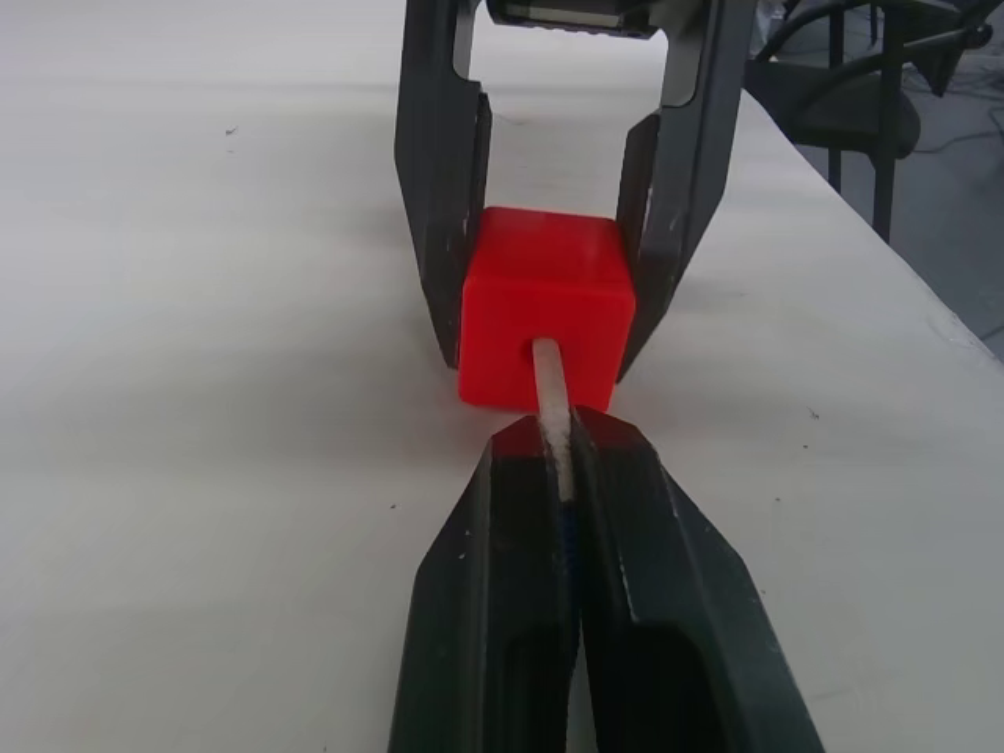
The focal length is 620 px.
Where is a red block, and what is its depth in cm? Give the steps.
Location: (545, 306)
Opposite edges: (462, 303), (630, 322)
Size in the image = √((630 - 462)² + (322 - 303)²) = 169 px
Physical size ≈ 2.8 cm
Depth = focal length · physical size / size in the image = 620 · 2.8 / 169 = 10.3 cm
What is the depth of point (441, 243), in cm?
10.4
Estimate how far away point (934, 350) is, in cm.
13.3
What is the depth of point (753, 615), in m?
0.062
